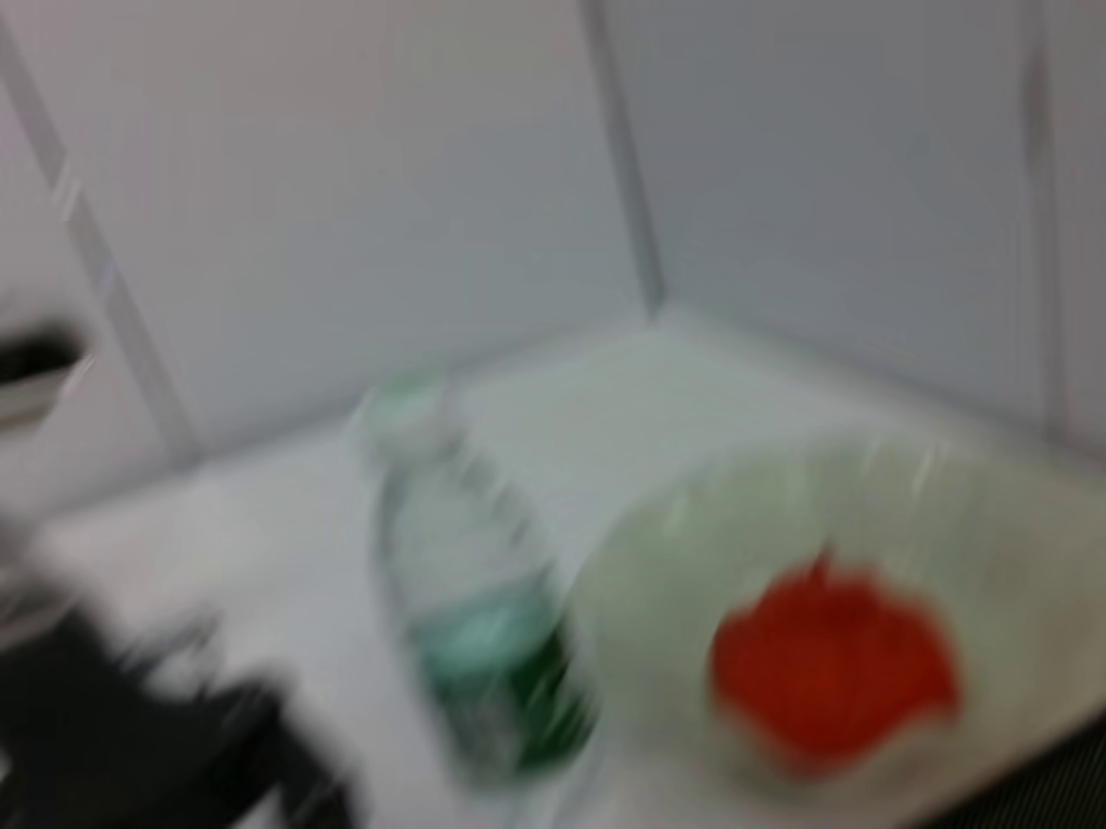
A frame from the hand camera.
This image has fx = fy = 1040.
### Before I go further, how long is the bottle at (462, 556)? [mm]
151mm

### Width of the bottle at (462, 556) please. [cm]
5.7cm

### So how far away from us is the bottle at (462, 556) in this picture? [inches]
13.8in

